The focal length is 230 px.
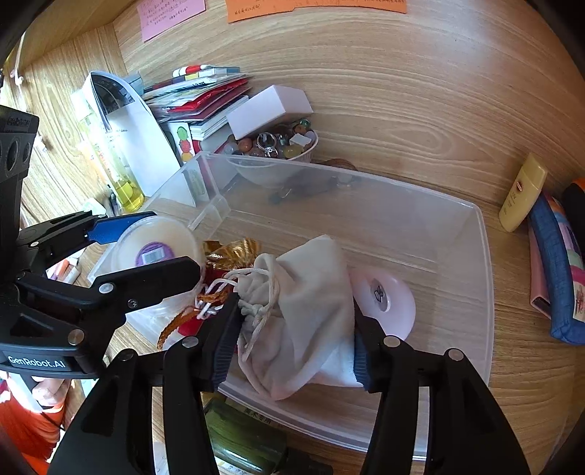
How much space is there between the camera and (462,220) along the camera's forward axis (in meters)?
0.133

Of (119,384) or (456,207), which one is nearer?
(119,384)

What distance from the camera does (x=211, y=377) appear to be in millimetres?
62

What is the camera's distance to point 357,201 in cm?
17.0

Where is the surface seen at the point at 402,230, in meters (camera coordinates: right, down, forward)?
(0.094, -0.010, 0.170)

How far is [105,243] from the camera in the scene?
0.125 meters

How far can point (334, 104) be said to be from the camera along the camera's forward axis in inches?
8.96

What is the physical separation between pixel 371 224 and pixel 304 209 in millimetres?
77

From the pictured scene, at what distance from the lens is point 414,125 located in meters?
0.205

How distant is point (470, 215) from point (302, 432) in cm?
19.2

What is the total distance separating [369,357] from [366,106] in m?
0.252

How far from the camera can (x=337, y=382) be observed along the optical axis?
0.083 metres

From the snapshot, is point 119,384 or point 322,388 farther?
point 322,388

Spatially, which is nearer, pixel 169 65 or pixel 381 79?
pixel 381 79

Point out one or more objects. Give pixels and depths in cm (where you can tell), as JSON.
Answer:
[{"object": "white drawstring pouch", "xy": [303, 310], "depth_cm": 9.0}, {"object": "pink round case", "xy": [387, 296], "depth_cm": 11.7}, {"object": "clear plastic bin", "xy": [457, 234]}, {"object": "purple label", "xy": [157, 244], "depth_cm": 13.2}]

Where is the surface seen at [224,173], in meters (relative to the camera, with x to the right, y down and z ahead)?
(-0.064, -0.069, 0.211)

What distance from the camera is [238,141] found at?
0.768 feet

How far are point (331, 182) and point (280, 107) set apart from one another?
9.4 cm
